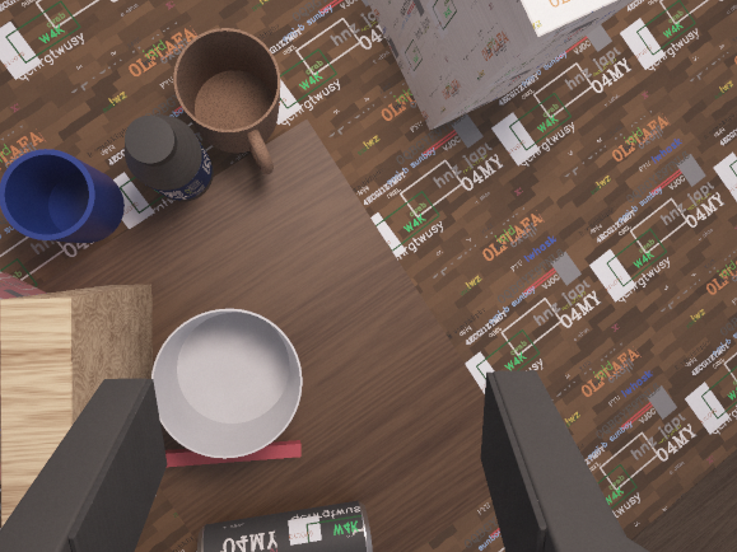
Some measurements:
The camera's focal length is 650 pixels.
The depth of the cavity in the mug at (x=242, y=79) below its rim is 9 centimetres.
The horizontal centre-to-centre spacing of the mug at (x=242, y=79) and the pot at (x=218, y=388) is 22 centimetres.
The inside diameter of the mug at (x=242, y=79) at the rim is 7 centimetres.
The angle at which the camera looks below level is 82°.
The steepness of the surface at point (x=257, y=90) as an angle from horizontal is 0°.
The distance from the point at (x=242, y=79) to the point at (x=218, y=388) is 26 centimetres.
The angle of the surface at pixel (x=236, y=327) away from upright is 90°.
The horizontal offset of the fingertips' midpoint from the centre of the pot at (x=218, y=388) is 7 centimetres.
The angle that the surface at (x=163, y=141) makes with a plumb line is 90°.
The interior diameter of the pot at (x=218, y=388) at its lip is 11 centimetres.
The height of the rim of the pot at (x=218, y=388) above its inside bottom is 7 centimetres.
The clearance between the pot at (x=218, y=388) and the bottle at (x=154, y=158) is 9 centimetres.
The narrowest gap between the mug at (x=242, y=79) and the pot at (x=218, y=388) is 11 centimetres.
